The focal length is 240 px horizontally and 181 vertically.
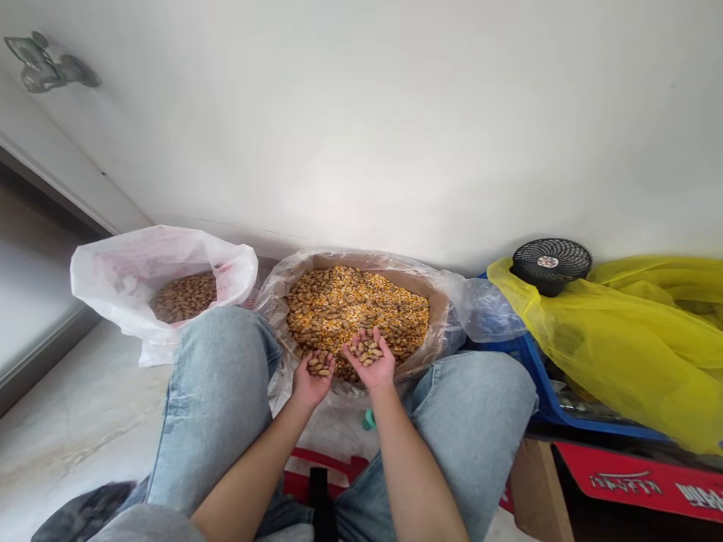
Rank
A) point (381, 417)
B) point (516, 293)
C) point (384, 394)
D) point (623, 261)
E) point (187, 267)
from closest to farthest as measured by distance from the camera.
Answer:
point (381, 417) → point (384, 394) → point (516, 293) → point (623, 261) → point (187, 267)

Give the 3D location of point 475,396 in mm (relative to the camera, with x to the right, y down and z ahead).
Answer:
(163, 241, 356)

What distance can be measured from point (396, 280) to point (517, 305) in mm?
353

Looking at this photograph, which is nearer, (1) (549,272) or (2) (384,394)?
(2) (384,394)

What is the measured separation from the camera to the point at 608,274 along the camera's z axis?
620 millimetres

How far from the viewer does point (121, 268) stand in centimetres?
56.5

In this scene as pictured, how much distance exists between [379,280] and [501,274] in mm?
343

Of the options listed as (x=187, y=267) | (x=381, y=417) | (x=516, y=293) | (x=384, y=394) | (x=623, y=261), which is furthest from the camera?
(x=187, y=267)

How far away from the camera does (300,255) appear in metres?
0.67

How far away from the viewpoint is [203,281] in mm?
794

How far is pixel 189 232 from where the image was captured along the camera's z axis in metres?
0.59

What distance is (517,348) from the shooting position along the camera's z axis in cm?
52.6

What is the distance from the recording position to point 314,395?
398 millimetres

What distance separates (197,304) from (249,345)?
1.758ft

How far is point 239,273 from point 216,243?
125mm

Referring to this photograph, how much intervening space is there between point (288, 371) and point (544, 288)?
66.0cm

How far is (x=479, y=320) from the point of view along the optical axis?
1.868ft

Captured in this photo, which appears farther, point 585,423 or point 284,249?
point 284,249

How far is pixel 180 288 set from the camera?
0.76m

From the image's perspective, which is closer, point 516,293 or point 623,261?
point 516,293

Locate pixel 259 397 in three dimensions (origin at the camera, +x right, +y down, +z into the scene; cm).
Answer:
(-15.1, 24.6, 34.2)

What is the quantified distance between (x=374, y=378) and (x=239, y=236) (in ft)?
2.13

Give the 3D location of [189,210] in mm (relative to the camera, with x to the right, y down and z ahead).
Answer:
(-494, -232, 648)
